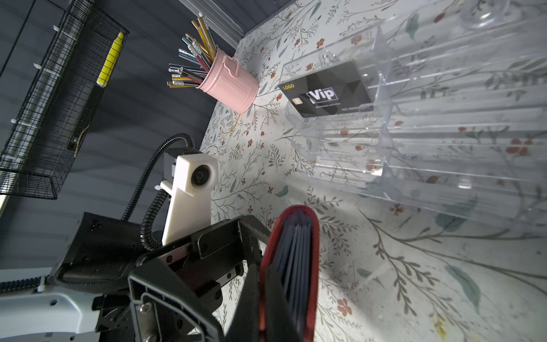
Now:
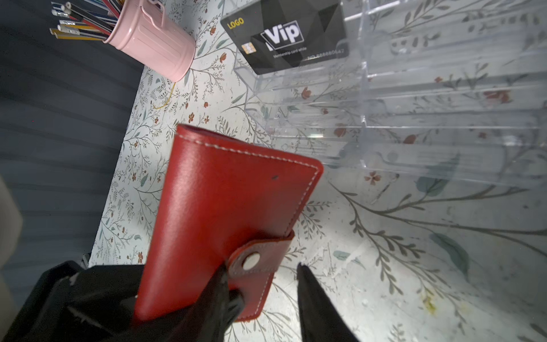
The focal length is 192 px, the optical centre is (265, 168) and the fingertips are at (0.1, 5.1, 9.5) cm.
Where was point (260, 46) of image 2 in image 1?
[305, 100]
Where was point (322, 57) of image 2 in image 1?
[353, 109]
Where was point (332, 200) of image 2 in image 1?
[360, 224]
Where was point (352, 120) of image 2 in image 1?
[382, 158]
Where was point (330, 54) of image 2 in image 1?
[359, 108]
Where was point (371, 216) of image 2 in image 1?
[392, 242]
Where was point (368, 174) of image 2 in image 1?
[393, 206]
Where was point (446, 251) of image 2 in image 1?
[459, 283]
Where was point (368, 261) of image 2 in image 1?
[387, 282]
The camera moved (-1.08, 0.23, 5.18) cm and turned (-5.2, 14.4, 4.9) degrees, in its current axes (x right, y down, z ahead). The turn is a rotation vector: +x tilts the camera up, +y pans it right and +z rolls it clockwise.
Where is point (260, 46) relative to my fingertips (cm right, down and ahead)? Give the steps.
In image 1: (305, 100)
Lens distortion: small
Without the rotation = (305, 100) rotated by (5.2, -14.4, -4.9) degrees = (250, 80)
Disparity in y = 80 - 46 = 34 px
Pixels from centre = 80 - 168 = -88 px
Depth = (focal length × move down - pixels from centre × move ahead) / disparity = (192 × 0.23 - (-88) × 5.18) / 34 = (44.16 - (-455.84)) / 34 = 500 / 34 = 14.7 cm
Right of the camera ≈ -0.3 cm
Down from the camera ≈ -8.7 cm
Offset = (right, down, depth) - fingertips = (-0.3, -8.7, 14.7) - (0.1, 5.1, 9.5) = (-0.4, -13.8, 5.2) cm
If I closed now, would that point be between the fingertips? no
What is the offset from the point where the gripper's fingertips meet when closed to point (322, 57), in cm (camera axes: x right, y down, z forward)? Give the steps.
In image 1: (353, 109)
Lens distortion: small
Without the rotation = (353, 109) rotated by (5.2, -14.4, -4.9) degrees = (296, 89)
Disparity in y = 89 - 57 = 32 px
Pixels from centre = 89 - 168 = -79 px
Depth = (focal length × move down - pixels from centre × move ahead) / disparity = (192 × 0.23 - (-79) × 5.18) / 32 = (44.16 - (-409.22)) / 32 = 453.38 / 32 = 14.2 cm
Right of the camera ≈ 4.3 cm
Down from the camera ≈ -7.7 cm
Offset = (right, down, depth) - fingertips = (4.3, -7.7, 14.2) - (0.1, 5.1, 9.5) = (4.2, -12.8, 4.7) cm
If I closed now, would that point be between the fingertips? no
